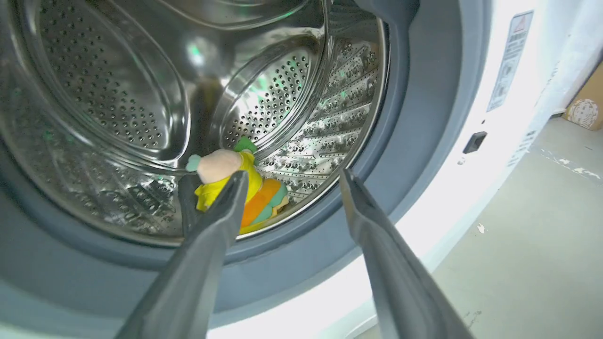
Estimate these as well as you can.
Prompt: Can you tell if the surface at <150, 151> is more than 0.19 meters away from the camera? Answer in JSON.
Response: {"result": true}

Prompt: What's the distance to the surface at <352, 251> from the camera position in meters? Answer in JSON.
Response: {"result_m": 0.243}

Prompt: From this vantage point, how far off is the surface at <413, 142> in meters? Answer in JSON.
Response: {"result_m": 0.217}

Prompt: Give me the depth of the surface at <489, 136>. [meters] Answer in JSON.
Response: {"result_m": 0.225}

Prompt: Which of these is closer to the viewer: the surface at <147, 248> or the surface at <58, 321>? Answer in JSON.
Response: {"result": "surface at <58, 321>"}

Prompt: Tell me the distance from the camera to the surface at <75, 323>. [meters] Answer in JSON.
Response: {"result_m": 0.136}

